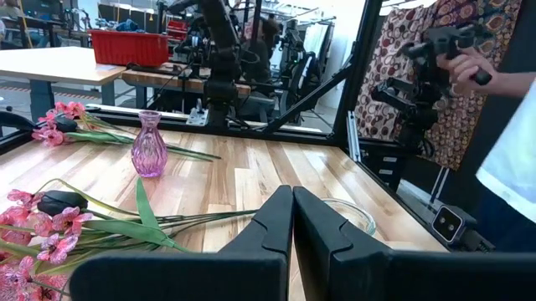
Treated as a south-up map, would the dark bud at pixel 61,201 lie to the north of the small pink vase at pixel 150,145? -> Yes.
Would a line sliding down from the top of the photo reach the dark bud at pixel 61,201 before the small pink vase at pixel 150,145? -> No.
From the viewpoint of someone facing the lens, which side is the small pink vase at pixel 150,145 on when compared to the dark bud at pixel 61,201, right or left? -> Left.
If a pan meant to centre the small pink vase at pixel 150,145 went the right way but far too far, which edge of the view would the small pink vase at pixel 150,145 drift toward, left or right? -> Right.
